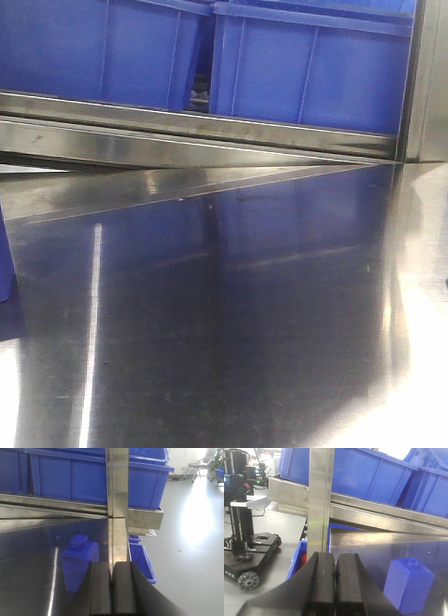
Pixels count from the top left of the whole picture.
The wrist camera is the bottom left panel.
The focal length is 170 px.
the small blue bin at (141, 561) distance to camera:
112.7 cm.
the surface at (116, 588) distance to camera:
9.0 cm.
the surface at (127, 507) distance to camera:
52.1 cm.
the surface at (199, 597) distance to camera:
113.5 cm.
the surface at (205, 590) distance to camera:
118.0 cm.
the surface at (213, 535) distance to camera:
184.3 cm.
